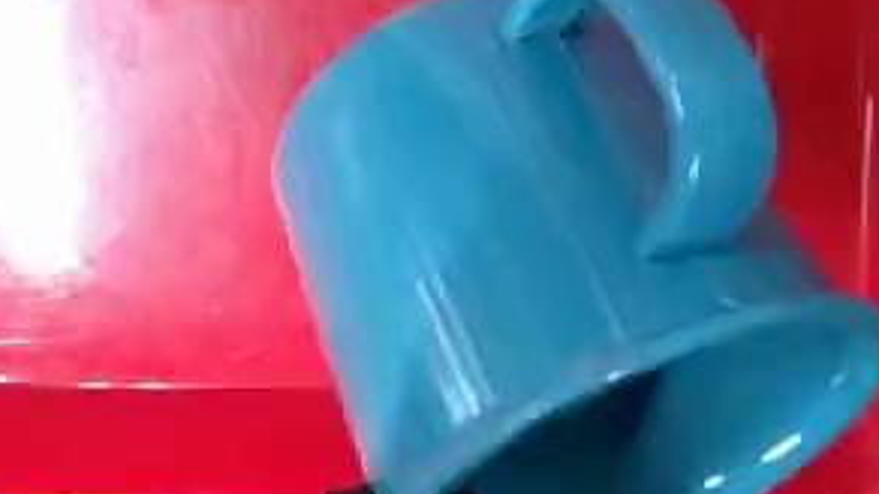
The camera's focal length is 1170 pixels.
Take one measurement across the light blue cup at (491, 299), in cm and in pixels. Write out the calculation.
Physical size ≈ 6.3 cm
Endpoints: (337, 377), (776, 158)
Apparent size = √((776 - 337)² + (377 - 158)²) = 491 px
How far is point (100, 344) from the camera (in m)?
0.274
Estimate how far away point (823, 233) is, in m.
0.237
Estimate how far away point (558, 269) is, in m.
0.132
